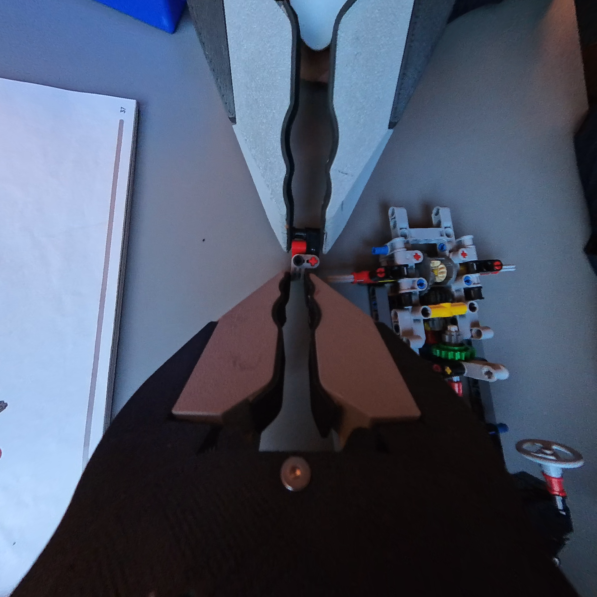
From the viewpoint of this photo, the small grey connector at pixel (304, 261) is 14 cm away.
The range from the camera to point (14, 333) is 12 cm.
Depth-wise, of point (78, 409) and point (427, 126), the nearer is point (78, 409).
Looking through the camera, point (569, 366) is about 19 cm away.
